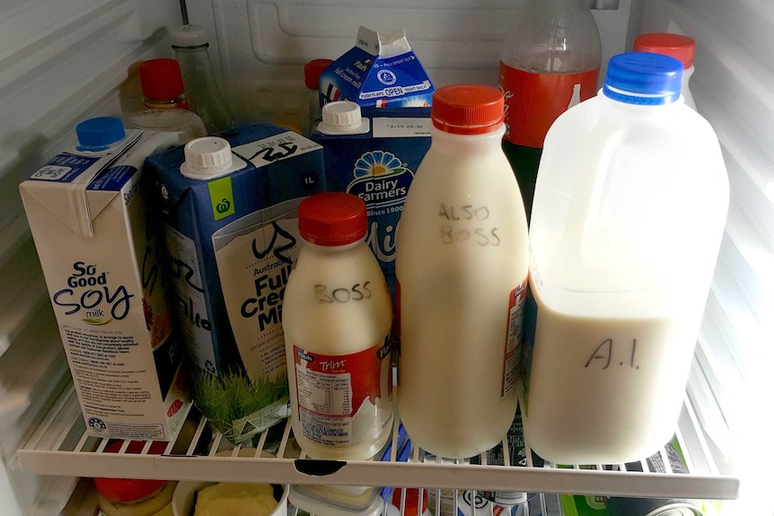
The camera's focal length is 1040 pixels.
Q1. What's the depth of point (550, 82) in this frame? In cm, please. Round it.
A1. about 79 centimetres

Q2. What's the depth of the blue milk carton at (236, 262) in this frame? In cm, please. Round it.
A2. about 69 centimetres

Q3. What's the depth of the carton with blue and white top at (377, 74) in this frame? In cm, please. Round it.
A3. about 79 centimetres

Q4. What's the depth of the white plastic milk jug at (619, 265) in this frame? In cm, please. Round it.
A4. about 63 centimetres

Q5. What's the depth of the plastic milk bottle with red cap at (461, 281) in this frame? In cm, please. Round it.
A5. about 64 centimetres

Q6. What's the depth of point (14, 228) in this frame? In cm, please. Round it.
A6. about 70 centimetres

